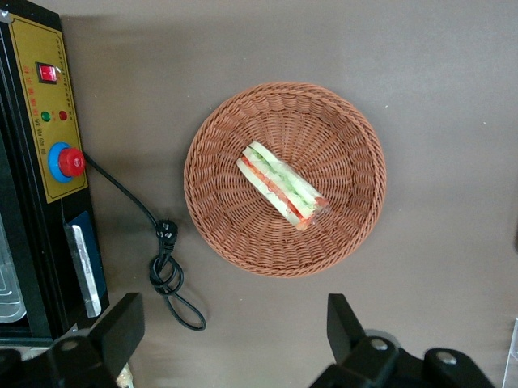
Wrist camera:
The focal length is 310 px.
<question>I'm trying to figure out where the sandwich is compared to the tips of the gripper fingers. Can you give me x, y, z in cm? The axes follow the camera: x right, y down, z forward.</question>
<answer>(4.1, -6.9, 25.6)</answer>
